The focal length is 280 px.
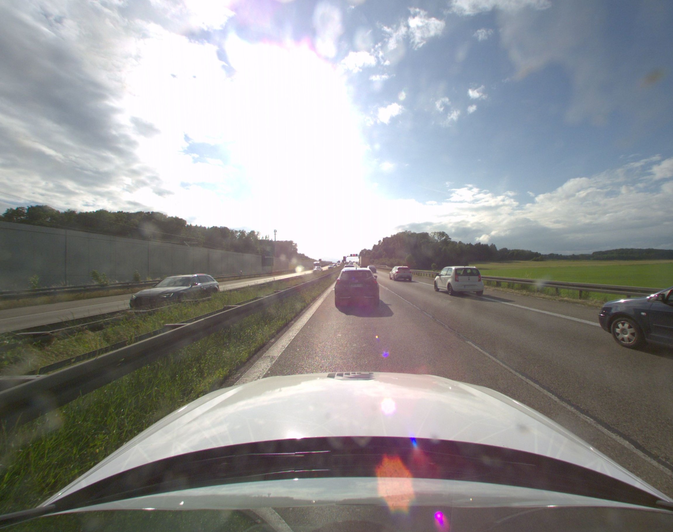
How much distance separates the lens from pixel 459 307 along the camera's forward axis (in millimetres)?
9987

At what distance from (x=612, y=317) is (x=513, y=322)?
6.82ft

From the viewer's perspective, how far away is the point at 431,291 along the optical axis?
628 inches

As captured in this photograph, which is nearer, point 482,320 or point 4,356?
point 4,356

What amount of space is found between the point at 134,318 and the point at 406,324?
19.8 feet

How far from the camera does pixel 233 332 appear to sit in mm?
5416

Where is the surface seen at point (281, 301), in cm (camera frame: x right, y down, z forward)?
(-178, 117, 944)

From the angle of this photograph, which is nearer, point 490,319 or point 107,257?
point 490,319

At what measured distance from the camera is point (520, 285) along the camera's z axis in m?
15.5

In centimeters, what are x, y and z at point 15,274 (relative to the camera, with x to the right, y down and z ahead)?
(-2390, 59, 2212)

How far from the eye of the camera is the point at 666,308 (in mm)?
4310

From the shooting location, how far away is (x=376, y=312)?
1023cm

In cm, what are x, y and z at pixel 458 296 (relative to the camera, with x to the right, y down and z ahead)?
(589, 145, 1343)

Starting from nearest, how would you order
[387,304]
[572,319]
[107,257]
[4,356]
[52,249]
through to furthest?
1. [4,356]
2. [572,319]
3. [387,304]
4. [52,249]
5. [107,257]

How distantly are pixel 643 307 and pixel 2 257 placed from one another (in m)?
33.7

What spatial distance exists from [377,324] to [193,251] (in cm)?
4565

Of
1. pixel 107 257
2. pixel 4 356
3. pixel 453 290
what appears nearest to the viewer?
pixel 4 356

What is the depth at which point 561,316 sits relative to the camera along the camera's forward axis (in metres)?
7.89

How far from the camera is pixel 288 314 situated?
27.5ft

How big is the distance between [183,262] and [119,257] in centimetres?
1180

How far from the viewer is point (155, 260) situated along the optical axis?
1470 inches

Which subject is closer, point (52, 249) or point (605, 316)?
point (605, 316)

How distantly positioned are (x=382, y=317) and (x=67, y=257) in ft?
101
